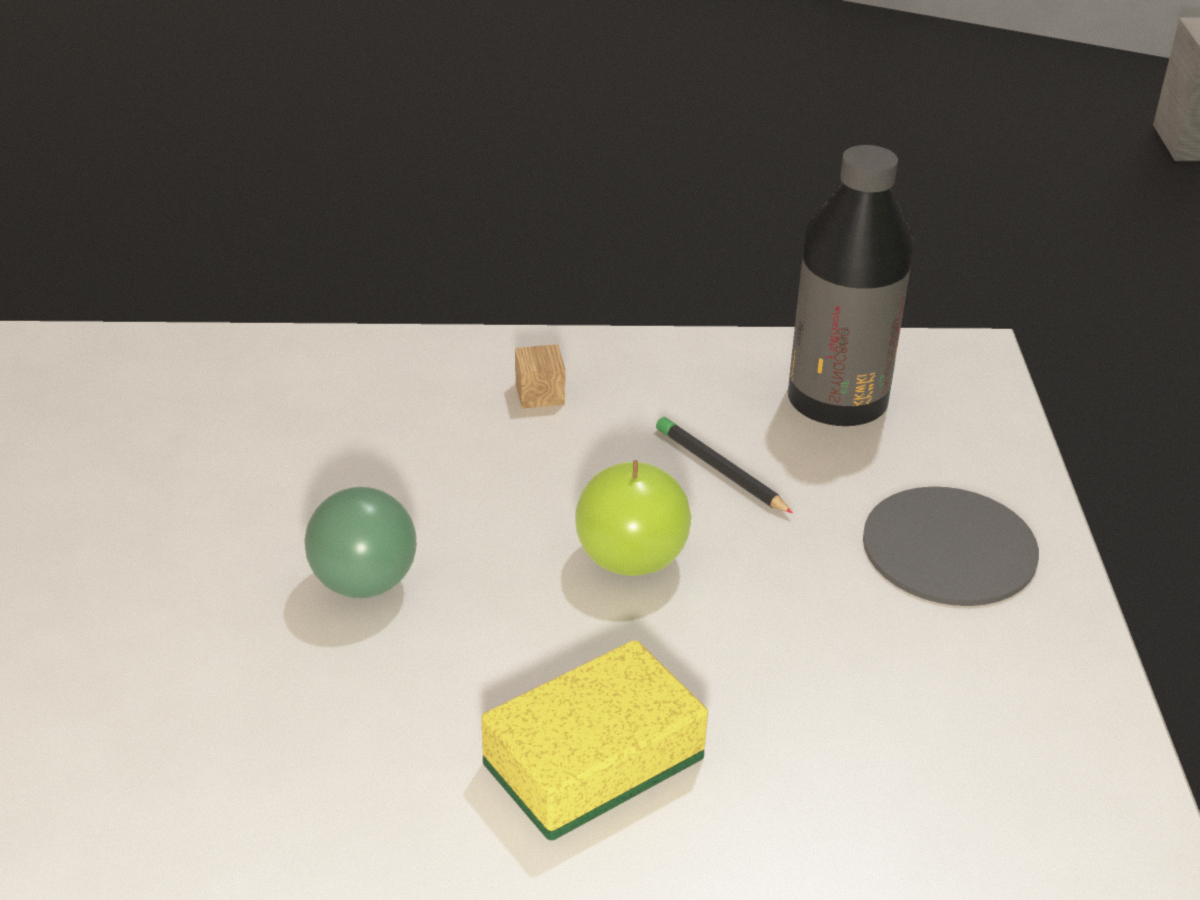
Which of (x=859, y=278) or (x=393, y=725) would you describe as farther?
(x=859, y=278)

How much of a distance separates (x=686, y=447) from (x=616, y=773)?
268 millimetres

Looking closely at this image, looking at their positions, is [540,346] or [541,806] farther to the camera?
[540,346]

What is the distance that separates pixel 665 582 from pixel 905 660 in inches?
5.13

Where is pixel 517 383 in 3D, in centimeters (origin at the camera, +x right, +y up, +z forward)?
(-5.0, 4.0, 100.2)

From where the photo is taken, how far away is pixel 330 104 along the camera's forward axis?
9.491 ft

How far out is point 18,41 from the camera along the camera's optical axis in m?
3.067

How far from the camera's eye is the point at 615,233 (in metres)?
2.567

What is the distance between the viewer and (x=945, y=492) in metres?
0.933

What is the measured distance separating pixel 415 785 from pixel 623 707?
10.2 centimetres

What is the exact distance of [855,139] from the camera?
283.3 centimetres

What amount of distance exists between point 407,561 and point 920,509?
11.26 inches

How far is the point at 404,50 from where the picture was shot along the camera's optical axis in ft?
10.084

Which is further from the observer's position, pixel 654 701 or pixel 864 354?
pixel 864 354

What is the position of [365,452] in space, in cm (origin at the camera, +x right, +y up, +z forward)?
(-13.4, -0.1, 95.6)

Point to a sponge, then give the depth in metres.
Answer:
(593, 738), 0.742 metres

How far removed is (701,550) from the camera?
2.938 feet

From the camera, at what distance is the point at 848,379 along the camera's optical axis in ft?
3.168

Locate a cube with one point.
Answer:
(540, 376)
